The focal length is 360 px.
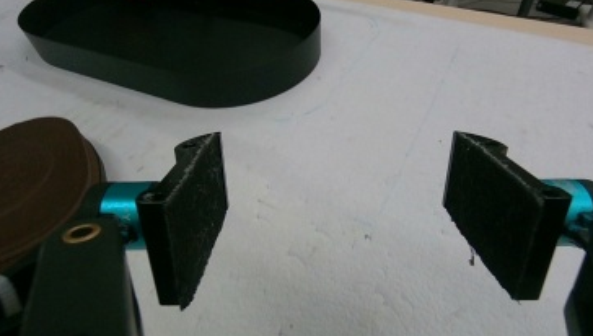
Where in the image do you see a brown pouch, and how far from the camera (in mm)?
[20,183], 190 mm

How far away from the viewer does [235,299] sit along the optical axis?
0.165 m

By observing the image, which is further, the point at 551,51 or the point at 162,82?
the point at 551,51

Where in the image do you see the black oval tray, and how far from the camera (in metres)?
(230, 79), 0.248 metres

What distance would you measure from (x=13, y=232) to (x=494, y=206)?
200mm

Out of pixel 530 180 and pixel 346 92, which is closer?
pixel 530 180

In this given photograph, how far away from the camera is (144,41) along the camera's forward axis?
0.346 meters

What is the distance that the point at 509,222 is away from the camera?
0.258ft

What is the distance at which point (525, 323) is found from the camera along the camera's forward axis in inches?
5.74

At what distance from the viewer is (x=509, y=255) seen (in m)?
0.079

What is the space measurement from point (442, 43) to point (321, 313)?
25.8cm

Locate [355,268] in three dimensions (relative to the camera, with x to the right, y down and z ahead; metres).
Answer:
(0.029, 0.049, 0.170)

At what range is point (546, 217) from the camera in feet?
0.227

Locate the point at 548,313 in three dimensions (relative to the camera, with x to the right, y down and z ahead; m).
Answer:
(0.109, 0.063, 0.148)

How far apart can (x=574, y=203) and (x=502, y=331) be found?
0.095 m

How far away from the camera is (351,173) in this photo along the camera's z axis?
212 millimetres

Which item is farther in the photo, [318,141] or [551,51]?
[551,51]

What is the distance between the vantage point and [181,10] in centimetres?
38.7

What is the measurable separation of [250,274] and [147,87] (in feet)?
0.591
